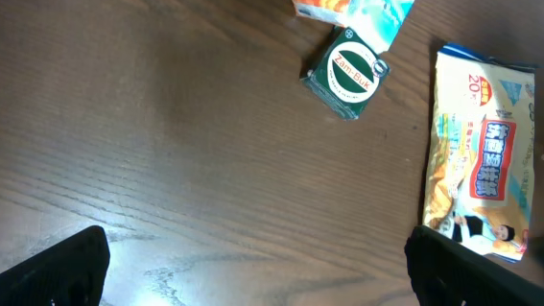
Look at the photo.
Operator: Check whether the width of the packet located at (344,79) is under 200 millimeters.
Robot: yes
